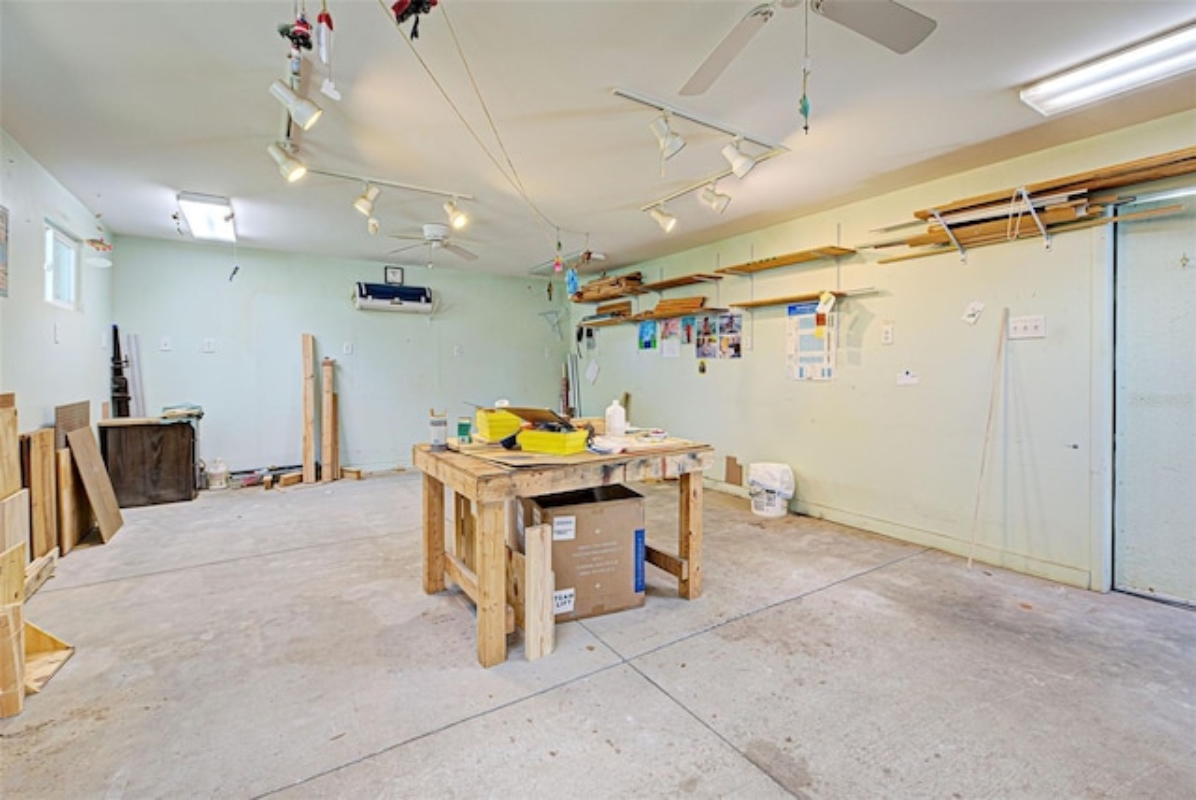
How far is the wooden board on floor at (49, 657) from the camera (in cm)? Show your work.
Edge pixels: (29, 622), (30, 695)
Physical size: about 28.9 cm
Apparent size = sqrt((30 - 29)^2 + (695 - 622)^2) = 73 px
Focal length: about 510 px
Distance from the camera = focal length * physical size / apparent size = 510 * 28.9 / 73 = 201.9 cm
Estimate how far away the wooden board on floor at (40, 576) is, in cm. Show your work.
Edge pixels: (58, 548), (25, 601)
Physical size: about 33.4 cm
Apparent size = sqrt((58 - 25)^2 + (601 - 548)^2) = 62 px
Distance from the camera = focal length * physical size / apparent size = 510 * 33.4 / 62 = 274.7 cm
